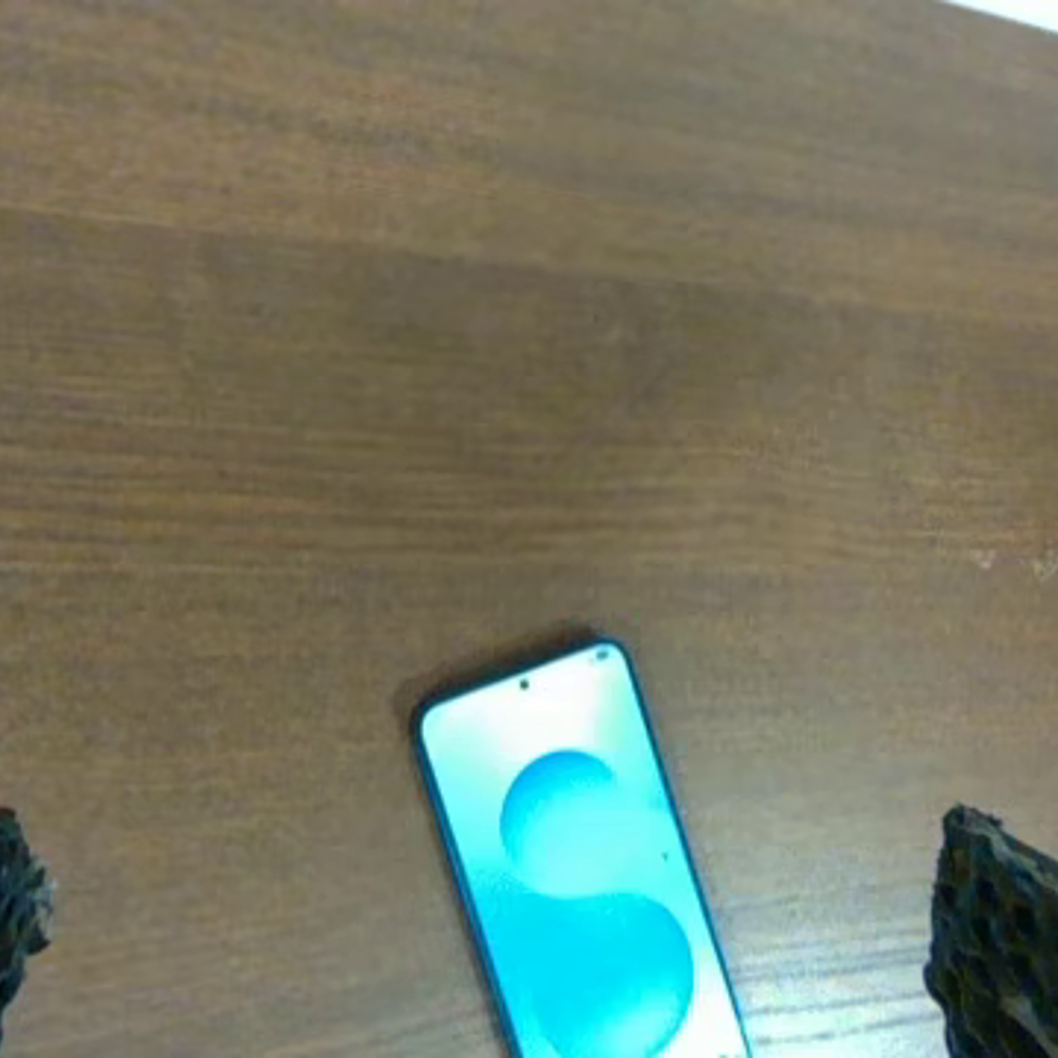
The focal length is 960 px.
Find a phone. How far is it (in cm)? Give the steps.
Pixel: (536, 745)
Edge pixels: (468, 912), (687, 843)
Apparent span = √((687 − 468)² + (912 − 843)²) = 230 px
True span ≈ 7.5 cm
Distance from the camera = focal length × true span / apparent span = 960 × 7.5 / 230 = 31.3 cm
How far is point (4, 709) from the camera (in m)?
0.256
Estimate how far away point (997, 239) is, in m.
0.413
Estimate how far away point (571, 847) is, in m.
0.298
